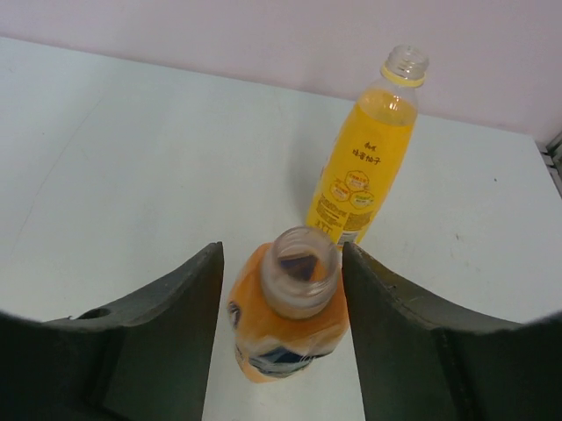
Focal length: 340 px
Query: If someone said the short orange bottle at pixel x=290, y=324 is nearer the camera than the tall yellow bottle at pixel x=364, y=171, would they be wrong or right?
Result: right
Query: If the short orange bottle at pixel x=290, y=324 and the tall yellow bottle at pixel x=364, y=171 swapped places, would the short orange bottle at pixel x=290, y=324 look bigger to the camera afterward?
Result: no
